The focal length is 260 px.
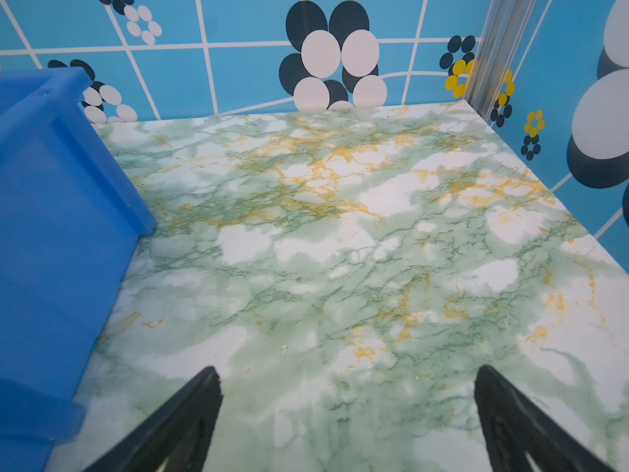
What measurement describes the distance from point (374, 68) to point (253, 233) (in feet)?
0.965

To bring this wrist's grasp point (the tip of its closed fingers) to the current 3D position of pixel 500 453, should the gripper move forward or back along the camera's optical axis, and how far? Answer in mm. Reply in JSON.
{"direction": "back", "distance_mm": 20}

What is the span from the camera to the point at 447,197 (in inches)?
10.02

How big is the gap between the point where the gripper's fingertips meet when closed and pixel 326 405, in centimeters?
7.2

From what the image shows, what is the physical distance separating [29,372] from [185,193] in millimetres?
167

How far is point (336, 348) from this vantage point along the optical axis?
17.2 cm

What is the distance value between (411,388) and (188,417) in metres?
0.125

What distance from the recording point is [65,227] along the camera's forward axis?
0.558 feet

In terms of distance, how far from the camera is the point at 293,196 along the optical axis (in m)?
0.268

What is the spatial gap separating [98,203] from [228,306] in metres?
0.109

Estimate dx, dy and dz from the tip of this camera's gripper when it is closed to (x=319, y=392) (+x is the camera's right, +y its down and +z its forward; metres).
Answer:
(-0.005, 0.038, 0.062)

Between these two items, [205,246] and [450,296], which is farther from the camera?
[205,246]

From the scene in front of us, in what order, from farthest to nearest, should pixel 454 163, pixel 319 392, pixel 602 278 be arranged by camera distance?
pixel 454 163 > pixel 602 278 > pixel 319 392

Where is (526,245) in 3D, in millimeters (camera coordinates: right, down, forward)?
(184, 8, 211)

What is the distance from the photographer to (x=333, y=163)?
30.0 centimetres

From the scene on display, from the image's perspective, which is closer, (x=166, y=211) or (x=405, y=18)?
(x=166, y=211)

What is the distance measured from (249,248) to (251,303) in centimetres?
5.0

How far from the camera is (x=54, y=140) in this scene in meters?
0.166

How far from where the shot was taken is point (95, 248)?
0.192 m

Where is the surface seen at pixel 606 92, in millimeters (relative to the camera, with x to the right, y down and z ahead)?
(291, -135, 230)

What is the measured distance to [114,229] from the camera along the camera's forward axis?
0.210 metres

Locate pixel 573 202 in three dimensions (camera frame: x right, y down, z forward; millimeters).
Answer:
(300, -36, 274)

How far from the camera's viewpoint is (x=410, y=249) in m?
0.217

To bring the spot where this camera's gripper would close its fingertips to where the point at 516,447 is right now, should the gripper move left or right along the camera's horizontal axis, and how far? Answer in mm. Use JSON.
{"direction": "right", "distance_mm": 47}

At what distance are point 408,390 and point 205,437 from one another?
11.3 centimetres

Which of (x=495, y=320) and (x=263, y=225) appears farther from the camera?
(x=263, y=225)

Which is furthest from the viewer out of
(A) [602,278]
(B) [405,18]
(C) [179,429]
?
(B) [405,18]
